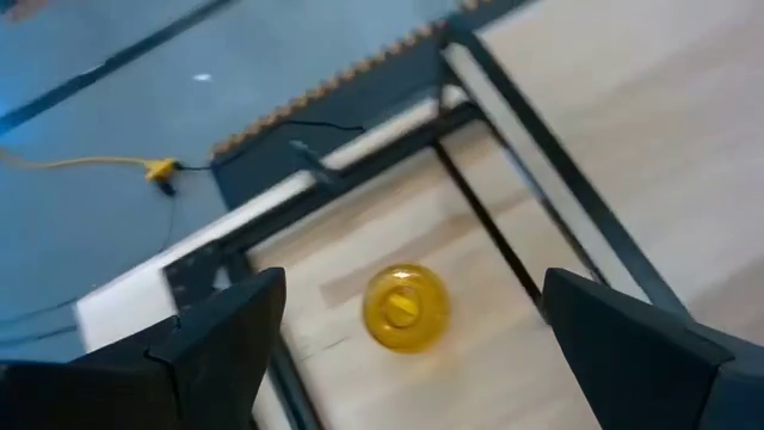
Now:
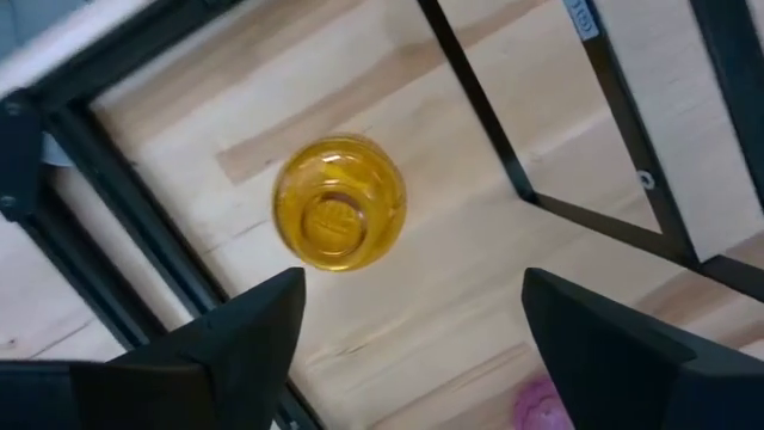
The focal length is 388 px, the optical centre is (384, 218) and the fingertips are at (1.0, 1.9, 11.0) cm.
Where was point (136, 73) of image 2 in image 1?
[276, 234]
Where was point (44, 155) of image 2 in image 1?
[215, 282]
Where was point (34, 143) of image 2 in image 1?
[212, 272]
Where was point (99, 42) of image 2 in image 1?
[262, 215]
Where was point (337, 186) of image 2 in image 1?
[403, 284]
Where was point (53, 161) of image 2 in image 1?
[219, 286]
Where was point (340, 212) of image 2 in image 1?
[404, 297]
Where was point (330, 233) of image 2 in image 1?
[397, 312]
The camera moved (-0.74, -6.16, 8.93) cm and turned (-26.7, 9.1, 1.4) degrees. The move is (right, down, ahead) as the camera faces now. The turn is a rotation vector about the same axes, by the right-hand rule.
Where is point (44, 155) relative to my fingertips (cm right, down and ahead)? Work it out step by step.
Match in image 1: (215, 282)
Lens distortion: small
Without the rotation = (215, 282) rotated by (26.7, -9.1, -1.4) degrees = (127, 100)
Parallax in x = 127 − 44 = 83 px
Pixels from centre = 127 − 384 = -257 px
Depth = (focal length × move right − pixels from centre × move ahead) / parallax = (388 × (-0.74) − (-257) × 8.93) / 83 = (-287.12 − (-2295.01)) / 83 = 2007.89 / 83 = 24.2 cm
Right of the camera ≈ -21.5 cm
Down from the camera ≈ -3.9 cm
Offset = (right, down, depth) − fingertips = (-21.5, -3.9, 24.2) − (1.0, 1.9, 11.0) = (-22.5, -5.8, 13.2) cm
If I closed now, would that point be between the fingertips? no
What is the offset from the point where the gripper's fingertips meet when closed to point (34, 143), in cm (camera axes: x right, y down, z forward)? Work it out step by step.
Match in image 1: (212, 272)
Lens distortion: small
Without the rotation = (212, 272) rotated by (26.7, -9.1, -1.4) degrees = (120, 88)
Parallax in x = 120 − 34 = 86 px
Pixels from centre = 120 − 384 = -264 px
Depth = (focal length × move right − pixels from centre × move ahead) / parallax = (388 × (-0.74) − (-264) × 8.93) / 86 = (-287.12 − (-2357.52)) / 86 = 2070.4 / 86 = 24.1 cm
Right of the camera ≈ -22.1 cm
Down from the camera ≈ -4.7 cm
Offset = (right, down, depth) − fingertips = (-22.1, -4.7, 24.1) − (1.0, 1.9, 11.0) = (-23.1, -6.6, 13.1) cm
If I closed now, would that point be between the fingertips? no
